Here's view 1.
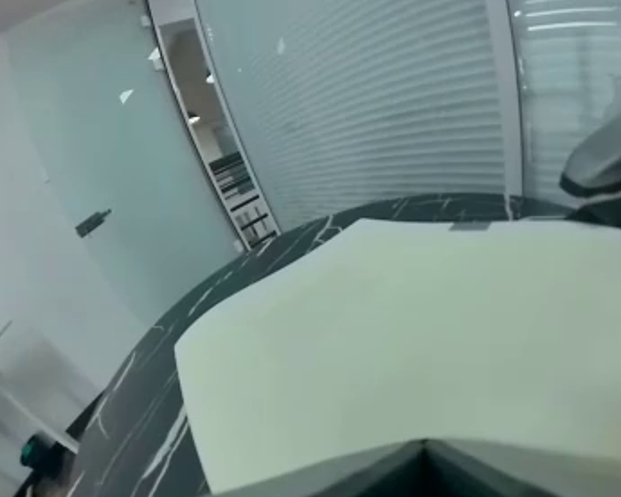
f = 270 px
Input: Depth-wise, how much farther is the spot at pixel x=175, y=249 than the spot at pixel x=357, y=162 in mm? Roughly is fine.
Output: 1171 mm farther.
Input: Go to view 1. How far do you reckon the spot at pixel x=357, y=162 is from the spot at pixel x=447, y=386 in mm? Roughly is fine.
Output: Roughly 720 mm.
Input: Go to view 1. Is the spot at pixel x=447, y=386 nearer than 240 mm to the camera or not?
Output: yes
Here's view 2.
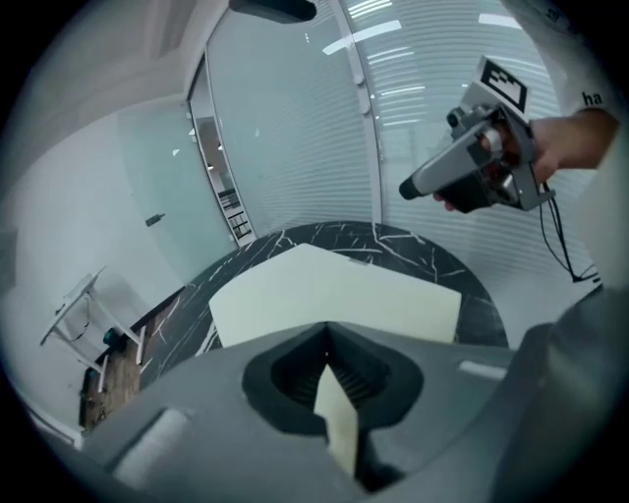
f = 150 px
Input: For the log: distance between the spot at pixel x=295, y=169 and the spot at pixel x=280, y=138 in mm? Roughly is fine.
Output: Around 172 mm, point to point.
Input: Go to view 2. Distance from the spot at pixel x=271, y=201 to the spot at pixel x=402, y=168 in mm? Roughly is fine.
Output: The distance is about 761 mm.
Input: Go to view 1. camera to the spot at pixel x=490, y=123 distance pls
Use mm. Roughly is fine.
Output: Its depth is about 412 mm.
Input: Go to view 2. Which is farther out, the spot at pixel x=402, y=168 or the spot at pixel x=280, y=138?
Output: The spot at pixel x=280, y=138 is deeper.
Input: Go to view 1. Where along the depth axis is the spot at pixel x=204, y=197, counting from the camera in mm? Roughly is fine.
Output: 2030 mm, roughly.
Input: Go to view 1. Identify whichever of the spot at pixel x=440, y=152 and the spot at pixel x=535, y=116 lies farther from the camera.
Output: The spot at pixel x=440, y=152 sits farther back.
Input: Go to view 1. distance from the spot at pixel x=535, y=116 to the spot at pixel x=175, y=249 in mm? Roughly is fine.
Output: 2040 mm
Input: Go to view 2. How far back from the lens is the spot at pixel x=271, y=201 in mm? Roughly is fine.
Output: It's roughly 905 mm from the lens.
